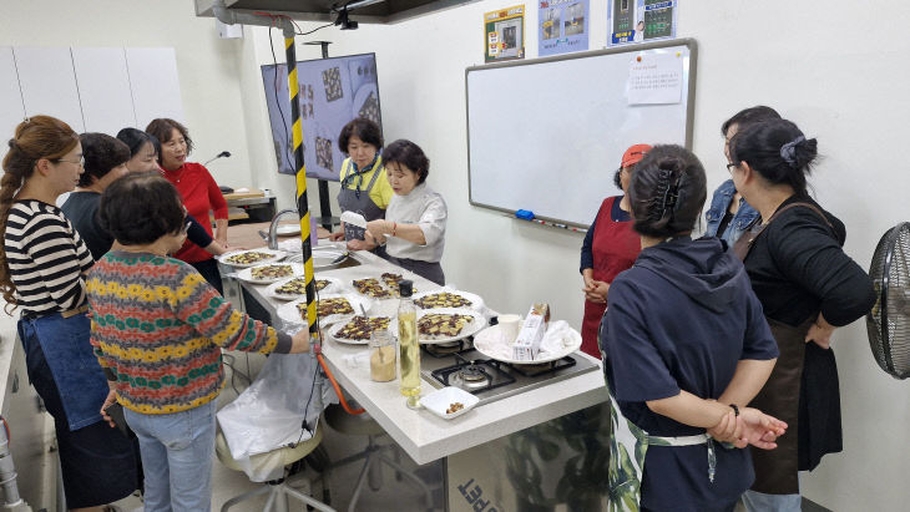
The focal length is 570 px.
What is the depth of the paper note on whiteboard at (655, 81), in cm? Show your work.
Endpoints: (627, 78), (682, 78)
Real span ≈ 22.9 cm
Span in the image = 682 - 627 = 55 px
Distance from the camera = focal length · real span / span in the image = 570 · 22.9 / 55 = 237.3 cm
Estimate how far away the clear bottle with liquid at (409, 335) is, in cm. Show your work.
Endpoints: (406, 279), (411, 407)
Real span ≈ 30.9 cm
Span in the image = √((411 - 406)² + (407 - 279)²) = 128 px
Distance from the camera = focal length · real span / span in the image = 570 · 30.9 / 128 = 137.6 cm
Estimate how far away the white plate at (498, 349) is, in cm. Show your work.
Endpoints: (474, 347), (581, 339)
Real span ≈ 29.4 cm
Span in the image = √((581 - 474)² + (347 - 339)²) = 107 px
Distance from the camera = focal length · real span / span in the image = 570 · 29.4 / 107 = 156.6 cm
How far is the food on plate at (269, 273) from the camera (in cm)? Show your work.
Endpoints: (250, 272), (293, 271)
Real span ≈ 18.6 cm
Span in the image = √((293 - 250)² + (272 - 271)²) = 43 px
Distance from the camera = focal length · real span / span in the image = 570 · 18.6 / 43 = 246.6 cm
